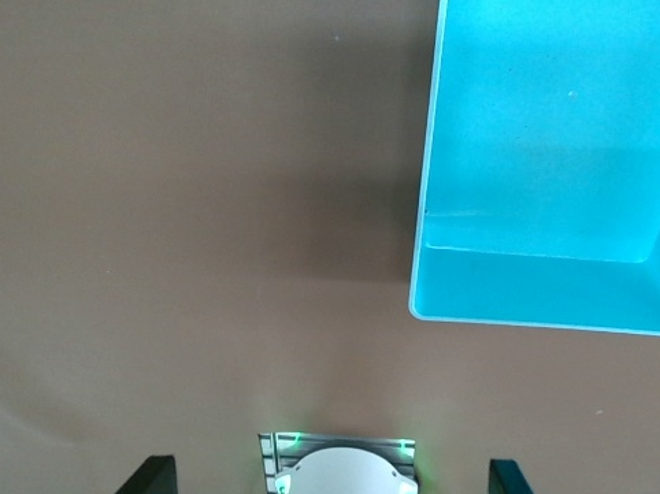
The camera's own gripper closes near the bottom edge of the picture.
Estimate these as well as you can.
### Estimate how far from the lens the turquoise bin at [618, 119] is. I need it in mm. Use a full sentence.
The camera is separated from the turquoise bin at [618, 119] by 431 mm.

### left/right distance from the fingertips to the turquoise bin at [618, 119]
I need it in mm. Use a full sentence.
The sideways correction needed to align the end effector with the turquoise bin at [618, 119] is 214 mm right.

